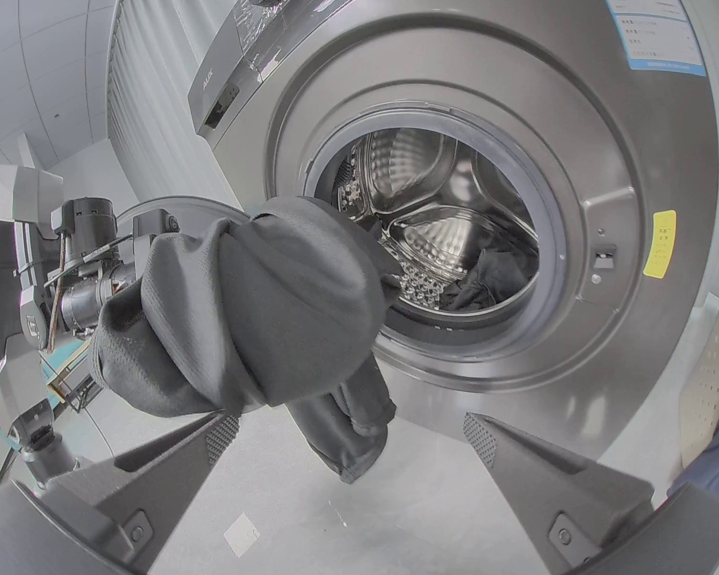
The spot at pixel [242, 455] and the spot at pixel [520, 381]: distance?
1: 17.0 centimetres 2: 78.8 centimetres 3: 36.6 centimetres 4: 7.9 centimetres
2: 78.8 centimetres
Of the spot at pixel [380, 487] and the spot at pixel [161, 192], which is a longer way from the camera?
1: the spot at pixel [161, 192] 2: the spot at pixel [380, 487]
1: the spot at pixel [161, 192]
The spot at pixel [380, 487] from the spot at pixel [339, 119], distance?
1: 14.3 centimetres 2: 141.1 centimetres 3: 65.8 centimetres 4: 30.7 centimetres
3: 65.8 centimetres
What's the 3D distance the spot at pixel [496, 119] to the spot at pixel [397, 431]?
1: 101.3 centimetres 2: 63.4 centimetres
2: 63.4 centimetres
